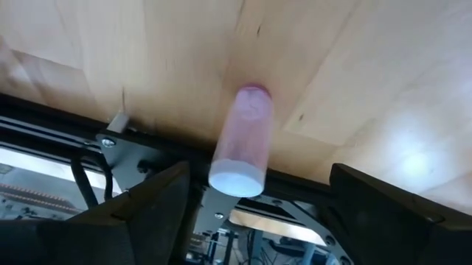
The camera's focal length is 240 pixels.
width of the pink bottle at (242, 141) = 27 mm
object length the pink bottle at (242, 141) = 64 mm
